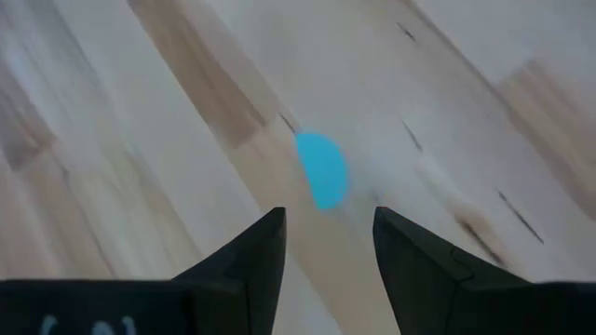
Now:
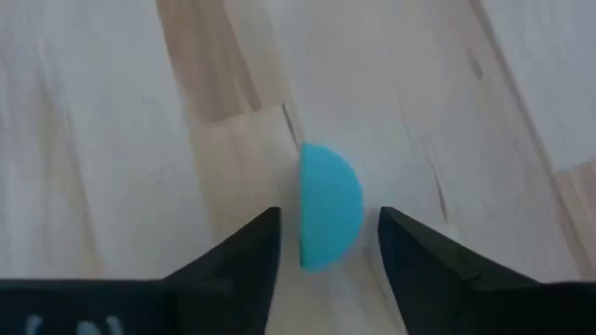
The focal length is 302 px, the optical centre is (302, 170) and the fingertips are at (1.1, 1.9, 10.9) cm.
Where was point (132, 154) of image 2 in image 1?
[200, 183]
